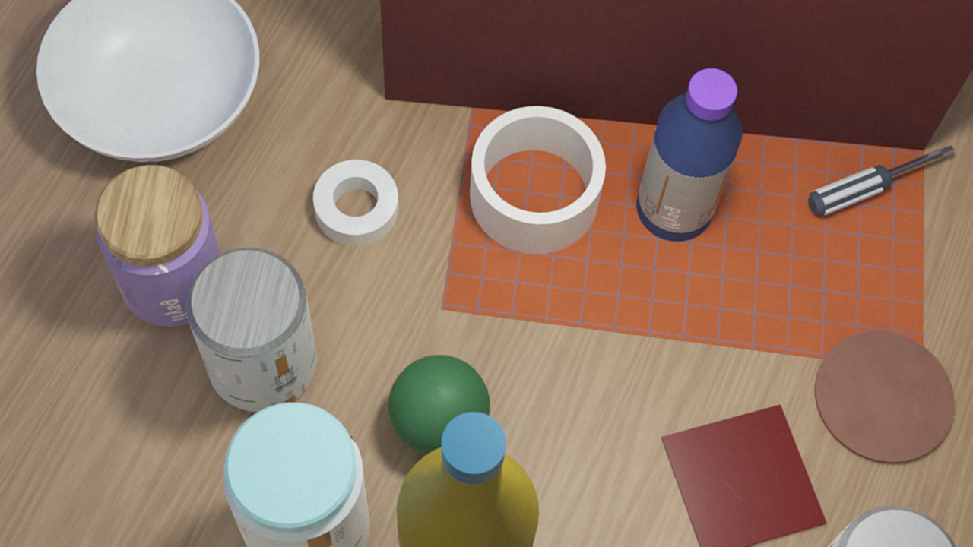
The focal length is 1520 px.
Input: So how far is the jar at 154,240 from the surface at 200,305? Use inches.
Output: The straight-line distance between the jar at 154,240 and the surface at 200,305 is 2.1 inches.
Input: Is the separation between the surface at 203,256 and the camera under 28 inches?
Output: No
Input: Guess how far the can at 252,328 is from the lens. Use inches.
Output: The distance from the camera to the can at 252,328 is 36.7 inches.
